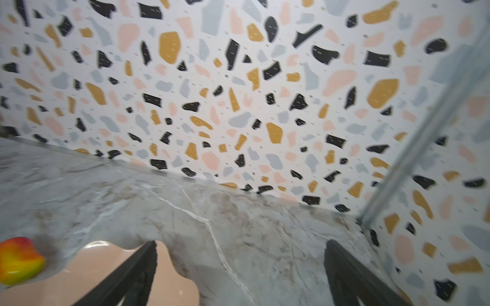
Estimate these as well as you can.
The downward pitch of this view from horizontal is 30°.
